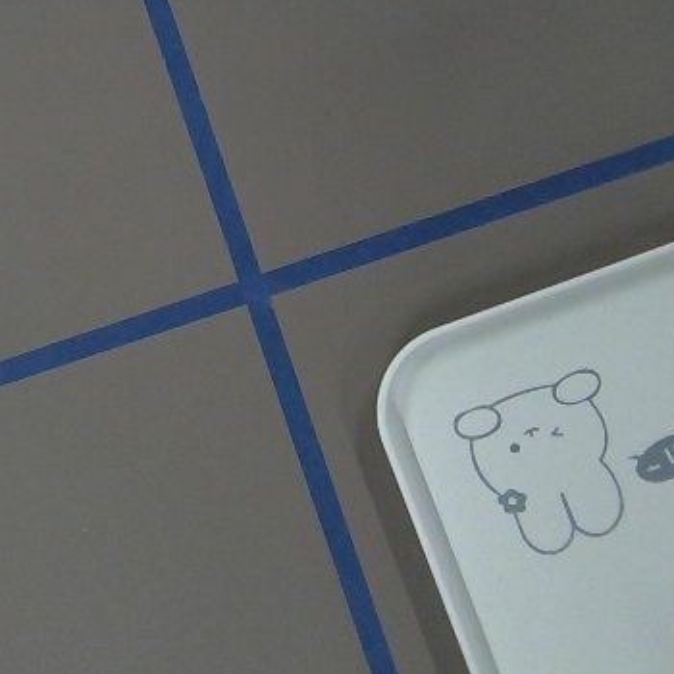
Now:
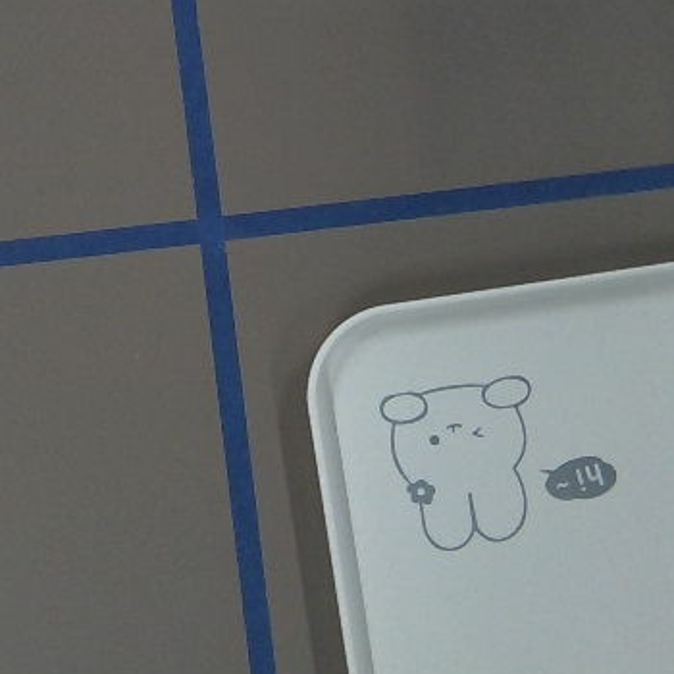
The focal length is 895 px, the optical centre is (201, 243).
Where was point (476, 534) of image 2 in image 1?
[577, 532]
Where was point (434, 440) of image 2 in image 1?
[514, 447]
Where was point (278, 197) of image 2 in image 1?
[311, 244]
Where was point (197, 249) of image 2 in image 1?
[244, 310]
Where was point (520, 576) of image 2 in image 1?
[631, 567]
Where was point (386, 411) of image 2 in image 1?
[460, 429]
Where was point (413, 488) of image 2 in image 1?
[503, 499]
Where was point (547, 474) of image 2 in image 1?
[636, 460]
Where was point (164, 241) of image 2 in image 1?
[212, 309]
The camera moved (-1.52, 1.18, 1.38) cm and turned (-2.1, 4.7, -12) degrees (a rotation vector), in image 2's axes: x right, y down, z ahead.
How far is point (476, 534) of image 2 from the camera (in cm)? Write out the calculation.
Same point in image 1: (577, 532)
Lens distortion: small
Corrected for the turn = (577, 532) rotated by (2.1, -4.7, 12) degrees = (428, 550)
Parallax in x = 428 − 476 = -48 px
Pixels from centre = 428 − 201 = 227 px
Depth = (focal length × move right − pixels from centre × move ahead) ÷ parallax = (895 × (-1.52) − 227 × 1.38) ÷ (-48) = (-1360.4 − 313.26) ÷ (-48) = -1673.66 ÷ (-48) = 34.9 cm
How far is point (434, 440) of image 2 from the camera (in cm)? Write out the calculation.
Same point in image 1: (514, 447)
Lens distortion: small
Corrected for the turn = (514, 447) rotated by (2.1, -4.7, 12) degrees = (388, 460)
Parallax in x = 388 − 434 = -46 px
Pixels from centre = 388 − 201 = 187 px
Depth = (focal length × move right − pixels from centre × move ahead) ÷ parallax = (895 × (-1.52) − 187 × 1.38) ÷ (-46) = (-1360.4 − 258.06) ÷ (-46) = -1618.46 ÷ (-46) = 35.2 cm
